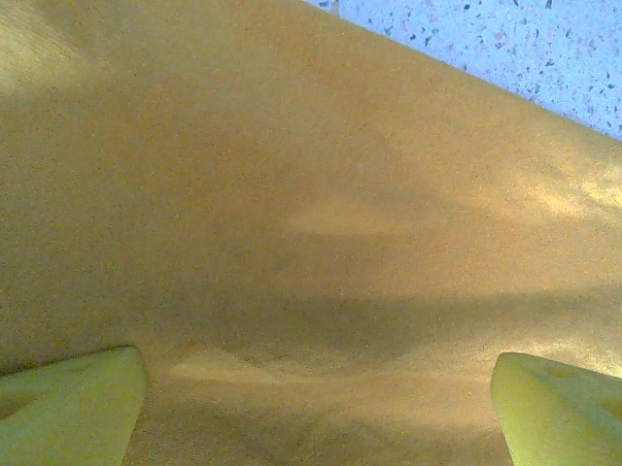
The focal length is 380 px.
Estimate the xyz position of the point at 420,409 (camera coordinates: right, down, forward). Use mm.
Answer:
(39, 62, 133)

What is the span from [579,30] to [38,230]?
18.1cm

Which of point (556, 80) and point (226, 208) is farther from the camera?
point (556, 80)

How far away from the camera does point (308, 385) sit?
0.115m

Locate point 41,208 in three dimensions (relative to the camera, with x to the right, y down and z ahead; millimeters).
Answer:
(-60, -5, 84)

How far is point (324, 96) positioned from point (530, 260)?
101 millimetres

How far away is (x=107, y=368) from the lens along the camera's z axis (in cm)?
7.9

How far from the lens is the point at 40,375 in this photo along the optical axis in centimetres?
7.5

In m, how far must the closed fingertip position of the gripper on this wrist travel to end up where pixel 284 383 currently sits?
0.023

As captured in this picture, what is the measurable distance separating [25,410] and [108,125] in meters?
0.059

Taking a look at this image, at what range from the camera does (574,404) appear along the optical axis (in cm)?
6.5

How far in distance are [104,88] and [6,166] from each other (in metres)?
0.027

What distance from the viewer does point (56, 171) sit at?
0.084 meters

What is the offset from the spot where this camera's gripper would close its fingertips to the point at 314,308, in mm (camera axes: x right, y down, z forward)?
(0, -12, 19)

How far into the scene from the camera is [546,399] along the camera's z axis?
0.072 metres

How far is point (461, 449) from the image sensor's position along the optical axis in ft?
0.470

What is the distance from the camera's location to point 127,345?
0.309 feet

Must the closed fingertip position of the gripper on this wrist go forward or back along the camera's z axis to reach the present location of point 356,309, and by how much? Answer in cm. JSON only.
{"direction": "forward", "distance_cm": 2.4}

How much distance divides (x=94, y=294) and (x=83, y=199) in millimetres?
23

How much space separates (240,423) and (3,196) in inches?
3.25

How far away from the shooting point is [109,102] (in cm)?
8.5

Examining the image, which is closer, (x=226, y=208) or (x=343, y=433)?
(x=226, y=208)

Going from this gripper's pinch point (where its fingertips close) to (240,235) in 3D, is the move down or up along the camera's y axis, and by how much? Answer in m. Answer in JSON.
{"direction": "up", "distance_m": 0.033}

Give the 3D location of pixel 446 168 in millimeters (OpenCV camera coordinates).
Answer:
(44, -21, 122)

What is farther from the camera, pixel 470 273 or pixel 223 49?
pixel 470 273
